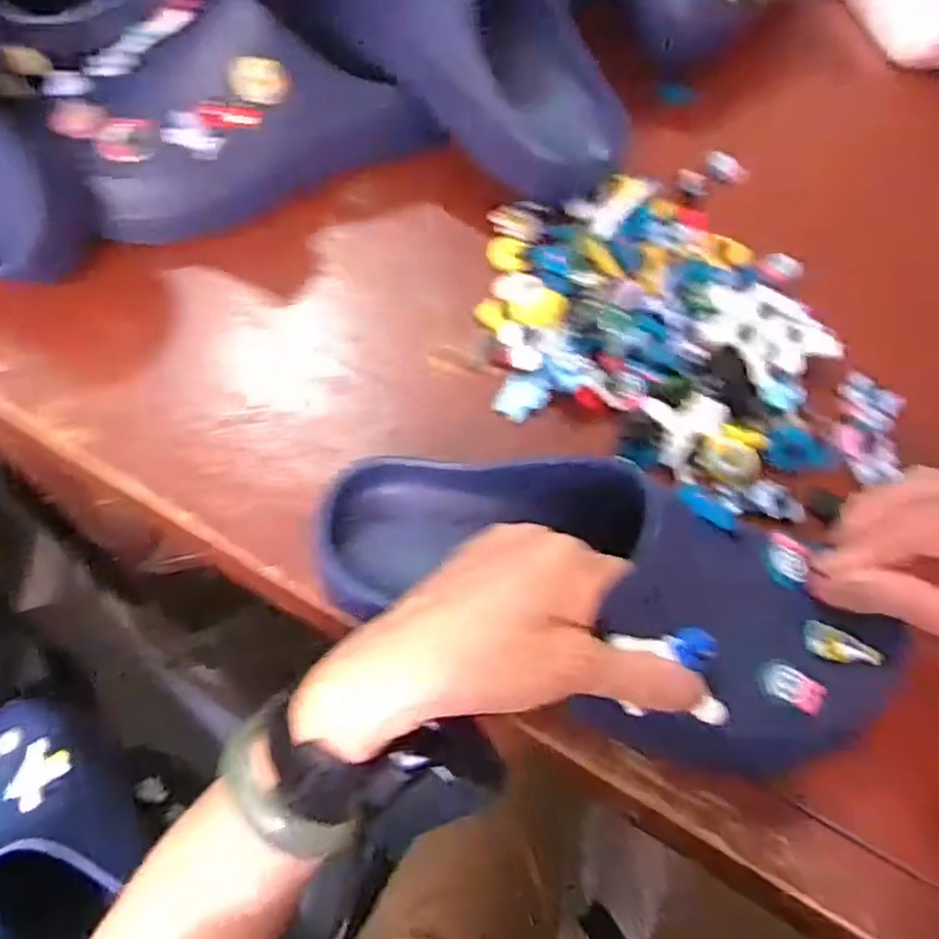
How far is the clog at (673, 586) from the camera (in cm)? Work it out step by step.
Opposite edges: (344, 474), (876, 717)
True size ≈ 27.2 cm
Size in pixels = √((876 - 344)² + (717 - 474)²) = 585 px
Focal length ≈ 700 px
Depth = focal length × true size / size in pixels = 700 × 27.2 / 585 = 32.5 cm
